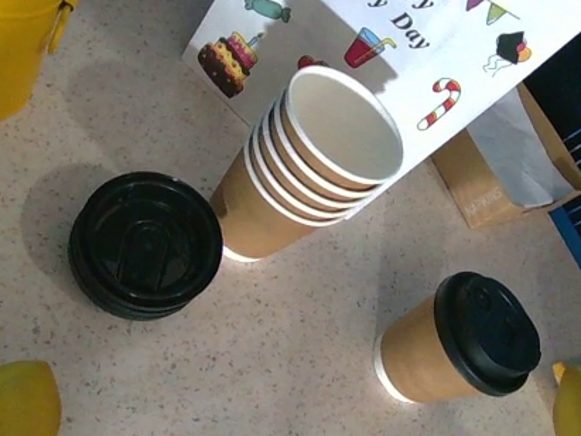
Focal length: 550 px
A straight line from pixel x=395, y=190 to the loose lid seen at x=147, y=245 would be 11.7 inches long.
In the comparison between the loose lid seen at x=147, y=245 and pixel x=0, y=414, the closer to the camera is pixel x=0, y=414.
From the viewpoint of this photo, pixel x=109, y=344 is 13.4 inches away.
